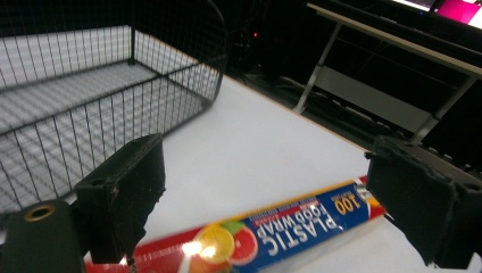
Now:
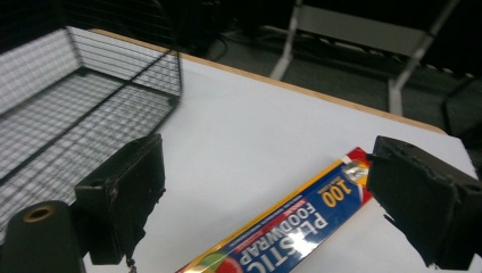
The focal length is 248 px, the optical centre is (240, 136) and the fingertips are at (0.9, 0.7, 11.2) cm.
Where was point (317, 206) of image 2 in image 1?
[329, 209]
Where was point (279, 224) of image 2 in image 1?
[294, 214]
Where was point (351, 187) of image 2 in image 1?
[361, 203]
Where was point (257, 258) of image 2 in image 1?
[272, 236]
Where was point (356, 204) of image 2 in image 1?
[364, 217]
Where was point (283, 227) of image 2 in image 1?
[297, 217]
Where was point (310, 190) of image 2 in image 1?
[325, 195]
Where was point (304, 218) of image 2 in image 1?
[316, 216]
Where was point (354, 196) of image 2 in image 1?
[363, 211]
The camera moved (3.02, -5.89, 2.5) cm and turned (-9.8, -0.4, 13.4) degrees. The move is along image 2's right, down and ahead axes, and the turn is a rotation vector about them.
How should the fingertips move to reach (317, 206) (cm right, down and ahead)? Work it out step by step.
In image 1: (329, 209)
Lens distortion: small
Without the rotation = (329, 209) rotated by (9.8, 0.4, -13.4) degrees = (338, 143)
Shift in y = 143 − 206 = -63 px
Pixels from centre = 143 − 136 = 7 px
Depth = (focal length × move down − pixels from centre × move ahead) ÷ shift = (248 × (-5.89) − 7 × 2.5) ÷ (-63) = (-1460.72 − 17.5) ÷ (-63) = -1478.22 ÷ (-63) = 23.5 cm
Right of the camera = (x − centre x) × depth ÷ focal length = (317 − 240) × 23.5 ÷ 248 = 7.3 cm
Down from the camera = (y − centre y) × depth ÷ focal length = (206 − 136) × 23.5 ÷ 248 = 6.6 cm
Offset = (right, down, depth) − fingertips = (7.3, 6.6, 23.5) − (0.9, 0.7, 11.2) = (6.4, 5.9, 12.3) cm
Between the fingers? no
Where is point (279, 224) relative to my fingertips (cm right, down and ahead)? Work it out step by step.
In image 1: (294, 214)
Lens distortion: small
Without the rotation = (294, 214) rotated by (9.8, 0.4, -13.4) degrees = (305, 156)
Shift in y = 156 − 224 = -68 px
Pixels from centre = 156 − 136 = 20 px
Depth = (focal length × move down − pixels from centre × move ahead) ÷ shift = (248 × (-5.89) − 20 × 2.5) ÷ (-68) = (-1460.72 − 50) ÷ (-68) = -1510.72 ÷ (-68) = 22.2 cm
Right of the camera = (x − centre x) × depth ÷ focal length = (279 − 240) × 22.2 ÷ 248 = 3.5 cm
Down from the camera = (y − centre y) × depth ÷ focal length = (224 − 136) × 22.2 ÷ 248 = 7.9 cm
Offset = (right, down, depth) − fingertips = (3.5, 7.9, 22.2) − (0.9, 0.7, 11.2) = (2.6, 7.2, 11.0) cm
Between the fingers? no
